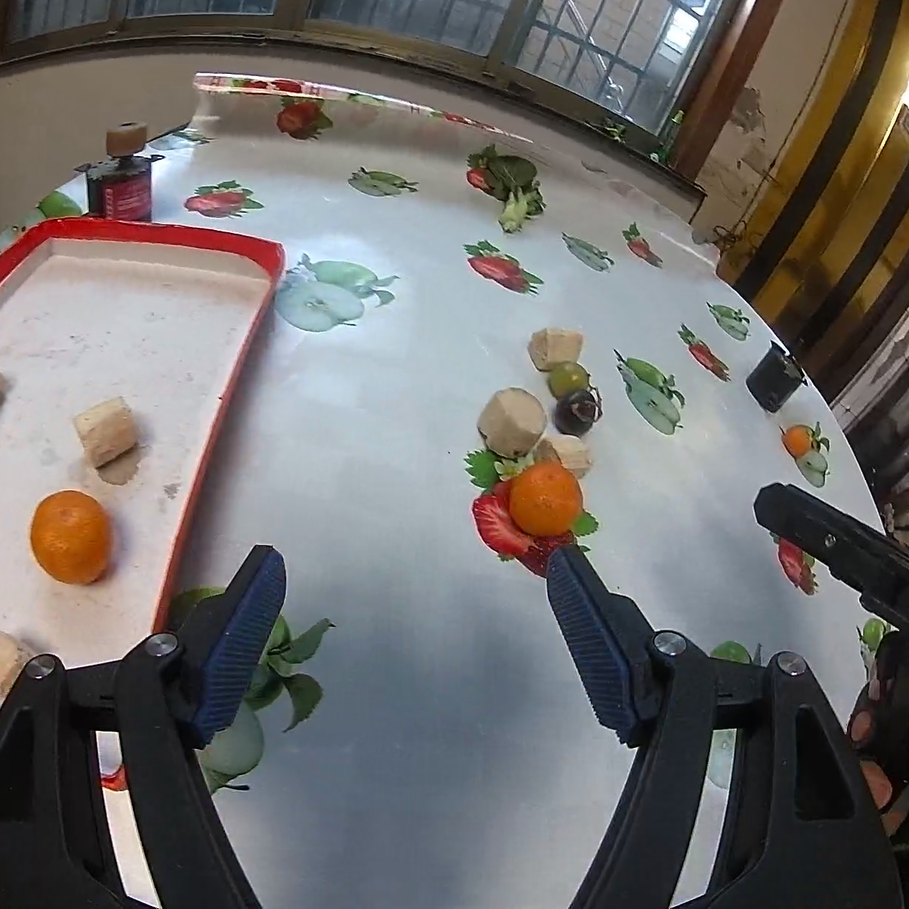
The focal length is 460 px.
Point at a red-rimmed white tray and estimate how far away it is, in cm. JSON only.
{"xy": [86, 313], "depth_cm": 22.2}
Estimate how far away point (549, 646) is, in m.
0.18
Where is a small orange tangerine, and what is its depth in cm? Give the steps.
Position in the image: (546, 493)
Edges: (545, 461), (545, 535)
Span in the image = 535 − 461 = 74 px
True span ≈ 3.5 cm
Depth = focal length × true span / span in the image = 460 × 3.5 / 74 = 21.8 cm
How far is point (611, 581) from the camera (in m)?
0.21
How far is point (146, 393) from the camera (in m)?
0.20
